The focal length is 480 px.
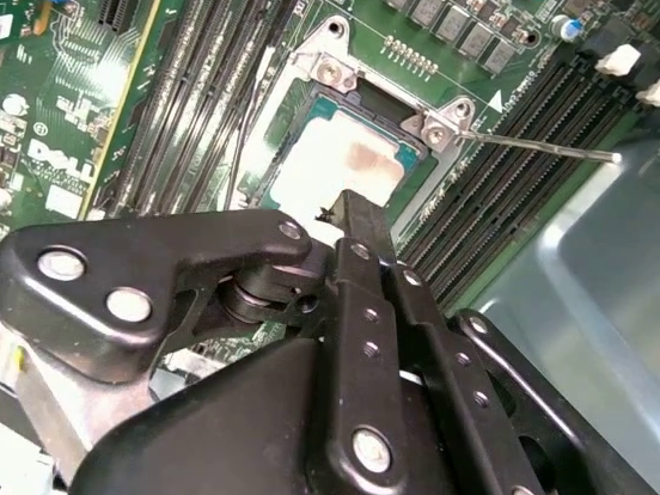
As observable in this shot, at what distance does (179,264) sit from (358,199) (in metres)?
0.088

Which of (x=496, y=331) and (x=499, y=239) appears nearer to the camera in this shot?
(x=496, y=331)

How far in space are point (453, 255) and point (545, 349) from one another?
0.055 m

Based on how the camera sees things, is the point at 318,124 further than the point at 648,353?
Yes

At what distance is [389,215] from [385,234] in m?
0.056

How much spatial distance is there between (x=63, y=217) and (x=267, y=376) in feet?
0.558

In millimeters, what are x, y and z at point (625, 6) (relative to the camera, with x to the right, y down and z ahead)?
(101, -82, 164)

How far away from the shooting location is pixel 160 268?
0.261ft

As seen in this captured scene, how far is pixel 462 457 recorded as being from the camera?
0.074 m

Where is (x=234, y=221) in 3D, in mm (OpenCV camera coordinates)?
(-21, -6, 105)

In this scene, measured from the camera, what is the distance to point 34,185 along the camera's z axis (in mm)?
195

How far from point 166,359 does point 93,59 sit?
0.148 metres

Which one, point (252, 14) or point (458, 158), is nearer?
point (252, 14)

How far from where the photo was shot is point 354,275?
10.7cm

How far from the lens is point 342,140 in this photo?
180mm

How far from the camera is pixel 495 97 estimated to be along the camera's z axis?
17.9 cm

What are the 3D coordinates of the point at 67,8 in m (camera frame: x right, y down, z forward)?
(-0.090, -0.082, 0.161)

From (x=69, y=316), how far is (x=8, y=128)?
6.30 inches

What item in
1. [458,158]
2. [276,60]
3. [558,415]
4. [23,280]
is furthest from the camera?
[458,158]

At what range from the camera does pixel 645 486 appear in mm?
90

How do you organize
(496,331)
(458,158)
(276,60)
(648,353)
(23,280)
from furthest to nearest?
(458,158) > (276,60) > (648,353) > (496,331) > (23,280)

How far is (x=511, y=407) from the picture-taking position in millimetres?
108

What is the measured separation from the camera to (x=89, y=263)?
2.80 inches
